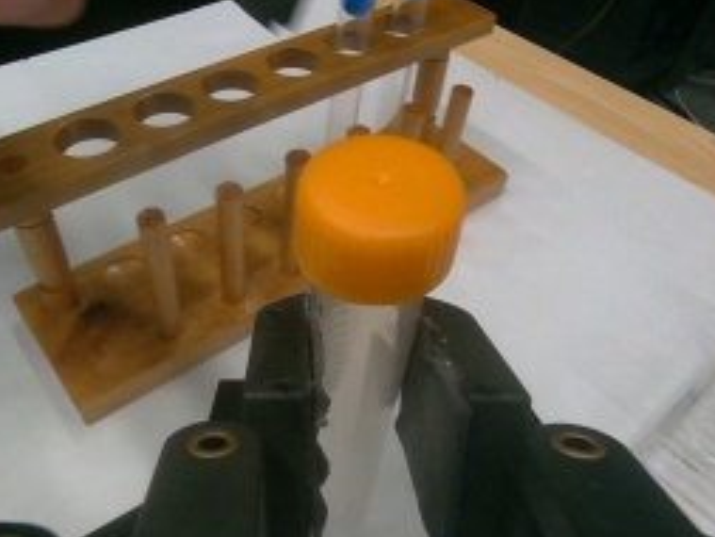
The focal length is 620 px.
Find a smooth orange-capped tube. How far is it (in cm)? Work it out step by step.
Position in the image: (380, 190)
Opposite edges: (295, 220), (462, 220)
Size in the image = 462 − 295 = 167 px
Real size ≈ 1.6 cm
Distance from the camera = focal length × real size / size in the image = 620 × 1.6 / 167 = 5.9 cm
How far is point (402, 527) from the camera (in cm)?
21.3
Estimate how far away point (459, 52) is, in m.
0.476
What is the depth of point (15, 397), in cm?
24.2
